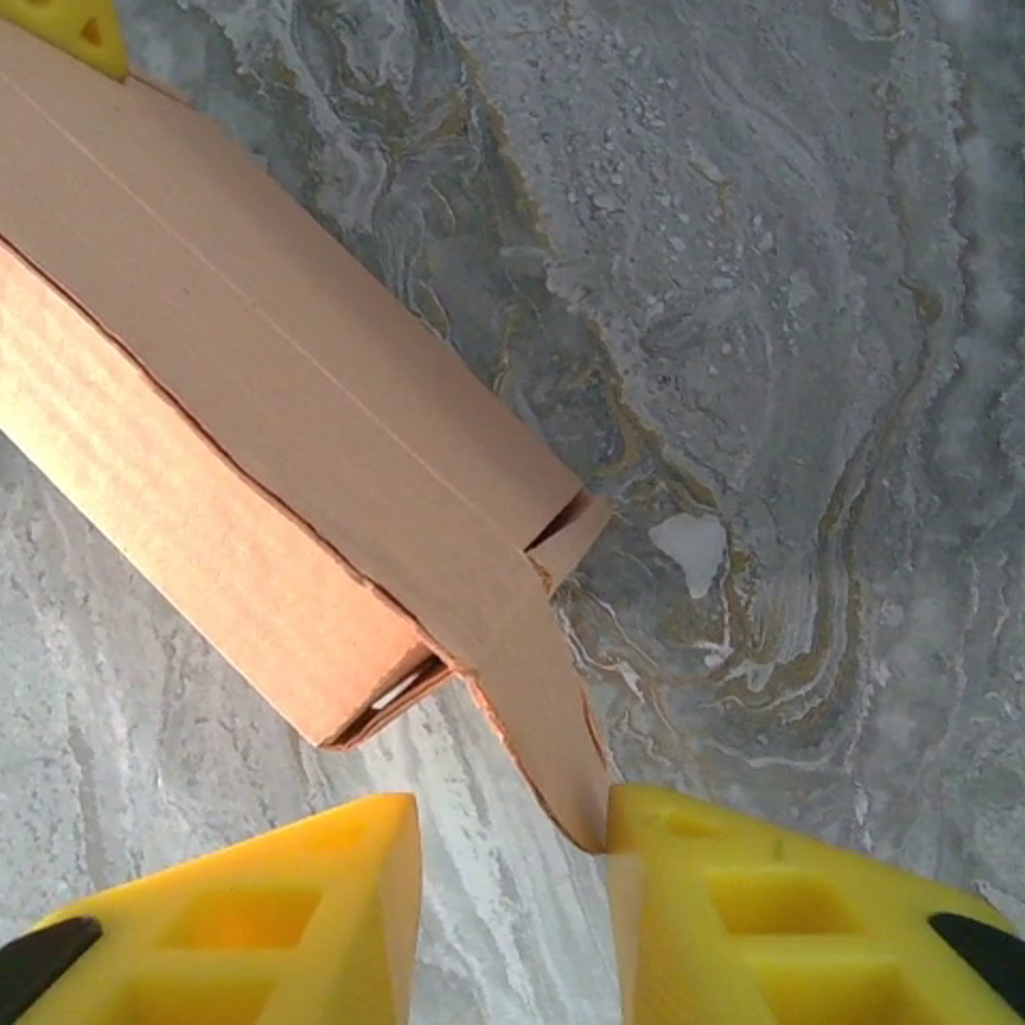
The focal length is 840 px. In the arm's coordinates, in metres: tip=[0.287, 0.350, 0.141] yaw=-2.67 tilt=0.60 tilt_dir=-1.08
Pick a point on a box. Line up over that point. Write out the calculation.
Box: pixel (50, 214)
Where the gripper would land: (521, 725)
Offset right in the picture ≈ -0.060 m
Offset up in the picture ≈ 0.078 m
Picture right, in the arm's axes = (cos(yaw), sin(yaw)) = (cos(-2.67), sin(-2.67)) = (-0.891, -0.454)
Picture up, in the arm's axes = (-sin(yaw), cos(yaw)) = (0.454, -0.891)
Move = offset right · picture right + offset up · picture up = -0.060 · (-0.891, -0.454) + 0.078 · (0.454, -0.891) = (0.089, -0.042) m
New position = tip + move = (0.287, 0.350) + (0.089, -0.042) = (0.376, 0.308) m
Length of the move = √(0.089² + (-0.042)²) = 0.098 m
Already lined up (within 0.02 m)? 0.098 ≥ 0.02, so no
